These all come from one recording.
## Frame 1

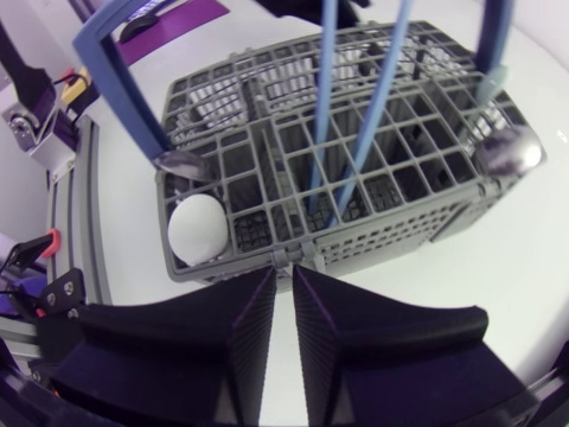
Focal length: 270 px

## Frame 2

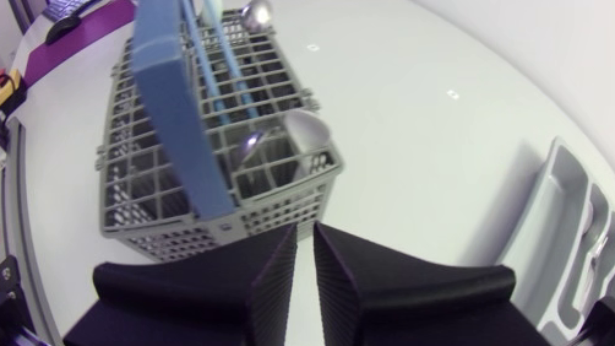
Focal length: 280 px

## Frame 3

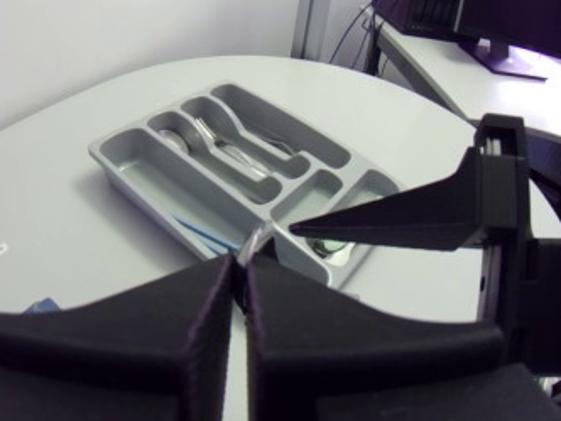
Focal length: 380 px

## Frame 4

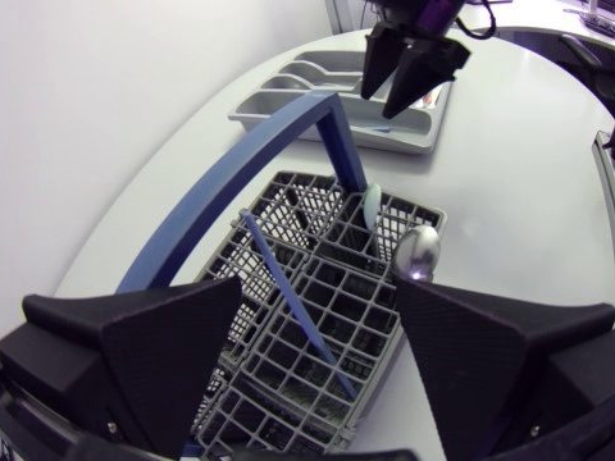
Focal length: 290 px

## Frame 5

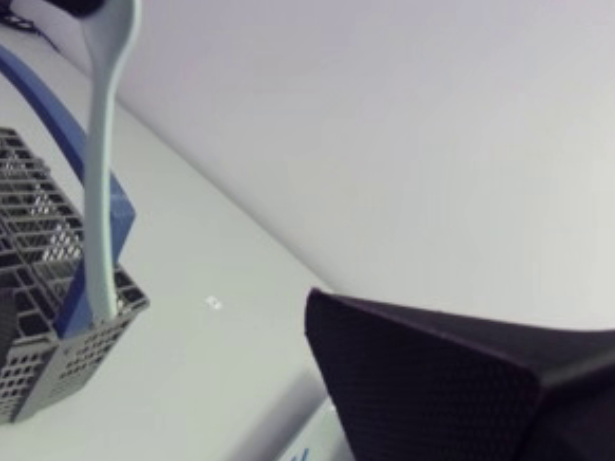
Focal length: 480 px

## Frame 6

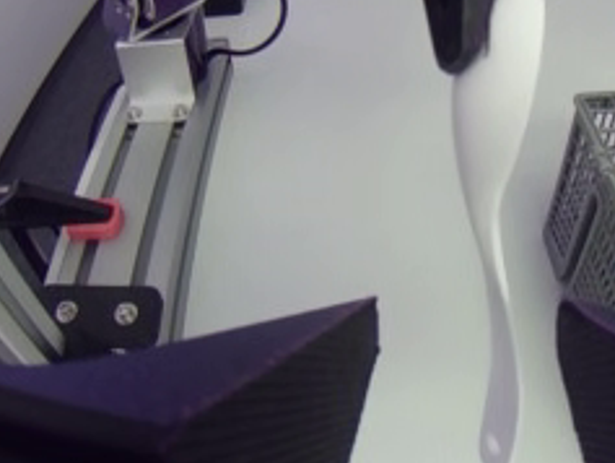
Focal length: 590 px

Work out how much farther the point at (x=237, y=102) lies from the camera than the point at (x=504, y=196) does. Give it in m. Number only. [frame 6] 0.101
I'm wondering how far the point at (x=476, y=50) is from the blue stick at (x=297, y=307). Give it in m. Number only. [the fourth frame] 0.754
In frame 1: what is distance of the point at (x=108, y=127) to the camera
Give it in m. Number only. 0.364
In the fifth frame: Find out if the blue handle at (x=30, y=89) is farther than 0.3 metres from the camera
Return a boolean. false
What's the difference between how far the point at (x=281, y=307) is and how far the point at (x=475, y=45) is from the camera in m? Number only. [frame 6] 0.290
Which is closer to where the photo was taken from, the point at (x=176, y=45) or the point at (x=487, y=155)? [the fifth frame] point at (x=487, y=155)
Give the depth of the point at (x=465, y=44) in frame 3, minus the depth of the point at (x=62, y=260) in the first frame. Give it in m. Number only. 0.929
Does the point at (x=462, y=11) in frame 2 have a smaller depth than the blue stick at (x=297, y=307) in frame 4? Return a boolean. false
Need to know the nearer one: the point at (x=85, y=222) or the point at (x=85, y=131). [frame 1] point at (x=85, y=222)
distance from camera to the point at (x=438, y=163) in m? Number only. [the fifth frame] 0.733
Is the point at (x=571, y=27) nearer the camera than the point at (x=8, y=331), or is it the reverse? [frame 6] point at (x=8, y=331)
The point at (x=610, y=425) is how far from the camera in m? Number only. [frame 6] 0.084
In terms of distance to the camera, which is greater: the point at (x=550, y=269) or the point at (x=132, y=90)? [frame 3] point at (x=132, y=90)
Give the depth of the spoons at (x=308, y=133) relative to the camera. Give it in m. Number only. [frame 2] 0.164
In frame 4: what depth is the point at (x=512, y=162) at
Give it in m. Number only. 0.326
